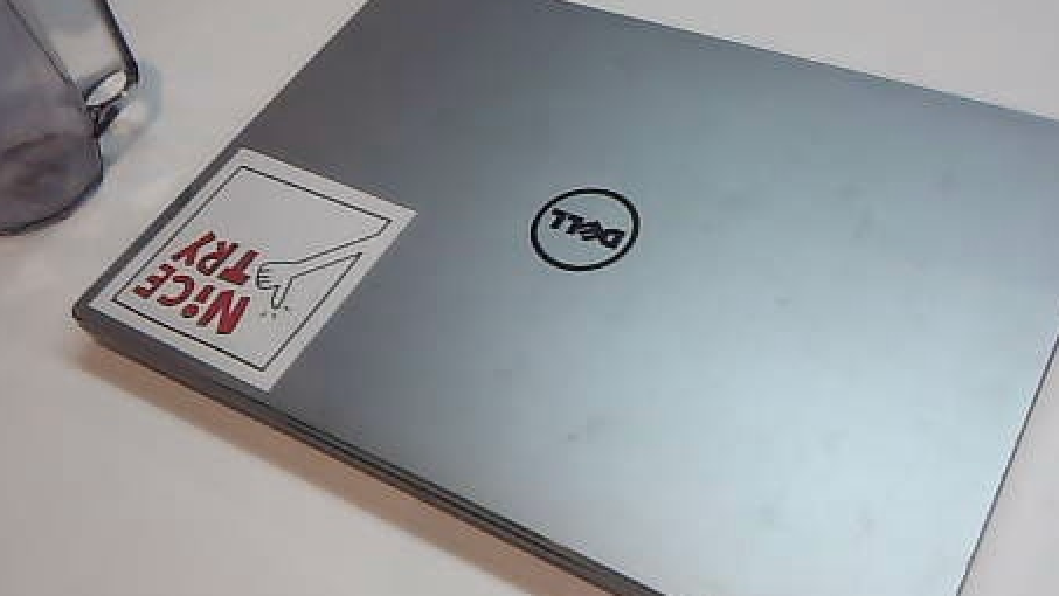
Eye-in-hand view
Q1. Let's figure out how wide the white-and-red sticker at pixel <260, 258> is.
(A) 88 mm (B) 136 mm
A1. A

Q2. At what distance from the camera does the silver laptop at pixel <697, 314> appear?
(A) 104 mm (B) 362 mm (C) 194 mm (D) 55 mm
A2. B

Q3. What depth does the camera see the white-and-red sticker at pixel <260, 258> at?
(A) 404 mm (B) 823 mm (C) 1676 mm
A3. A

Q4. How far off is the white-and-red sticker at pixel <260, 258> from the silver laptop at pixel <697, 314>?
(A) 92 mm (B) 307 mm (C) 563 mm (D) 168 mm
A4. D

